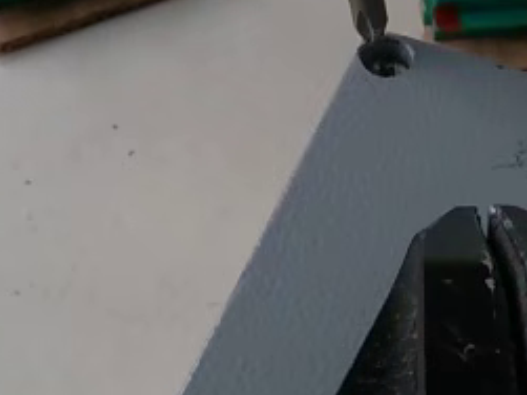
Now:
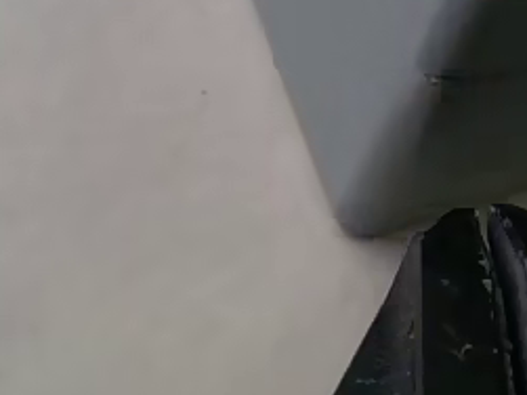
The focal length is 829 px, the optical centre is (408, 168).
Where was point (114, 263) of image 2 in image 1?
out of view
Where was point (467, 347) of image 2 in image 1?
on the gripper
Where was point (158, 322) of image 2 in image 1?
out of view
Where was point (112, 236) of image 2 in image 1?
out of view
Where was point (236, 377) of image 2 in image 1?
out of view
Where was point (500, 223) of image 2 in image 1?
on the gripper
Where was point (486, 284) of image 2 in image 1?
on the gripper
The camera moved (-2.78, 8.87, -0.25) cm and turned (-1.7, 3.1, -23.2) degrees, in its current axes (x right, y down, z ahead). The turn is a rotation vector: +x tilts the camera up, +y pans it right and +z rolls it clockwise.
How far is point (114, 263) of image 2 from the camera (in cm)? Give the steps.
Match in image 1: out of view, so can't triangulate
Depth ≈ 10.6 cm
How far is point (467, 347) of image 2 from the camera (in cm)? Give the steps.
Match in image 1: it moves with the camera, so can't triangulate
Depth ≈ 6.8 cm
